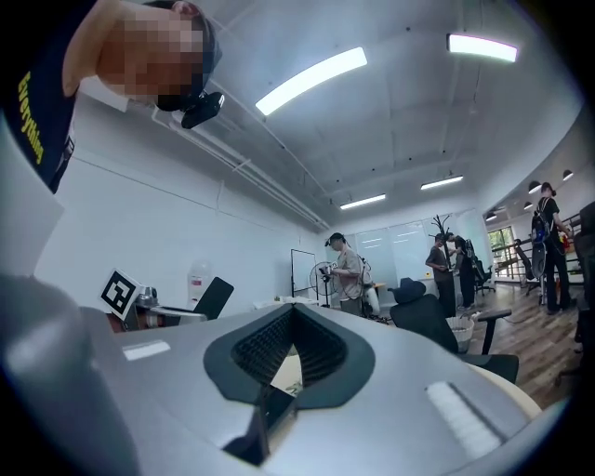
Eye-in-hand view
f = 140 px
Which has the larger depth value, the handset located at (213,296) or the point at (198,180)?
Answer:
the point at (198,180)
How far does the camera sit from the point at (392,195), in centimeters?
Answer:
399.1 cm
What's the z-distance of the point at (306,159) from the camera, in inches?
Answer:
121.1 in
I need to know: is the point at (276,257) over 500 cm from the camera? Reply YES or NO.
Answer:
NO
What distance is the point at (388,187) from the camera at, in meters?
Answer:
3.904 m
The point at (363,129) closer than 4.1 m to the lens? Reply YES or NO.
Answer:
YES
